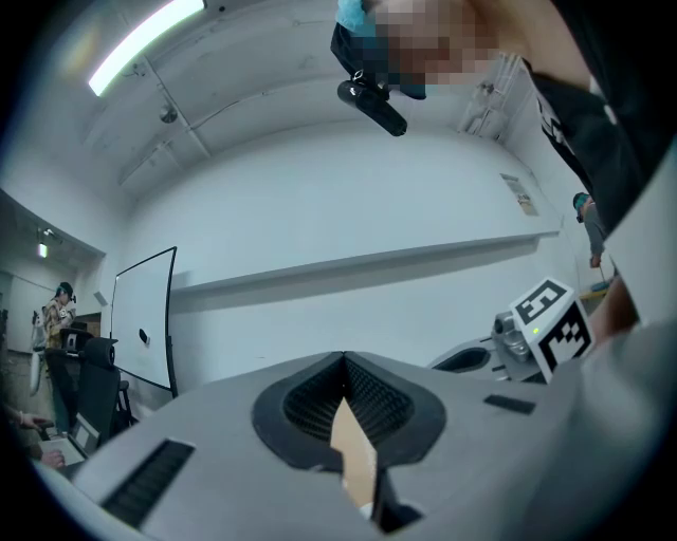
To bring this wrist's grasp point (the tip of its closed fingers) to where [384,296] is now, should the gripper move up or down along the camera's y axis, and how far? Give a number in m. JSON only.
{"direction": "down", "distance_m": 0.093}

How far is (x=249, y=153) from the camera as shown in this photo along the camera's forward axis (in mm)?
1193

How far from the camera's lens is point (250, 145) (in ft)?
4.06

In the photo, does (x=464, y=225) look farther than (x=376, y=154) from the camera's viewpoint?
No

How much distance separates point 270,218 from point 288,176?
0.38 metres

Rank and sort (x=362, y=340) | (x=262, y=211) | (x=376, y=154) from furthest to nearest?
(x=376, y=154) → (x=262, y=211) → (x=362, y=340)

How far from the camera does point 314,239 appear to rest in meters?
0.89

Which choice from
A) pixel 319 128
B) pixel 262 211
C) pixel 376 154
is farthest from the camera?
pixel 319 128

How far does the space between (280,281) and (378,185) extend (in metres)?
0.90

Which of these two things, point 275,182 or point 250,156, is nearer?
point 275,182

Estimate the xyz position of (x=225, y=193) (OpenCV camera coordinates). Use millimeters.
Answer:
(-922, -629, 1056)

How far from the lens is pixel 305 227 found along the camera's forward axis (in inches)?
35.92

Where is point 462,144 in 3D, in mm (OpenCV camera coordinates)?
(1295, -1343, 1157)

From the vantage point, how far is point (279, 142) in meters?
1.21

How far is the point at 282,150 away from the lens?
1158 millimetres

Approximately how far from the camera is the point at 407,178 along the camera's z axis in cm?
99.8

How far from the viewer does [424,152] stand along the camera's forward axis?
3.573 feet

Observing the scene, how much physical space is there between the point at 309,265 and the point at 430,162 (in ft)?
4.15

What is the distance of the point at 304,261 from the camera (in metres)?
0.85

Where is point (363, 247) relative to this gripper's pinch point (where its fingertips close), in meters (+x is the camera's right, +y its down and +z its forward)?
(0.120, -0.181, 0.744)

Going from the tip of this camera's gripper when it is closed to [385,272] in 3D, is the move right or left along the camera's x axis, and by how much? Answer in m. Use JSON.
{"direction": "right", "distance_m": 0.266}

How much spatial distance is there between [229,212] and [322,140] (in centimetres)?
99.9

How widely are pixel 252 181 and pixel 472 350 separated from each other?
1.49 meters

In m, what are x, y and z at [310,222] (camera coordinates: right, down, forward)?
(-0.175, -0.293, 0.921)

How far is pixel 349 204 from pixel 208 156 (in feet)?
5.83

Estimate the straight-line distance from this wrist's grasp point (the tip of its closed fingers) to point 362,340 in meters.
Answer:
0.82

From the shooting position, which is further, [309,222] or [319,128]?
[319,128]
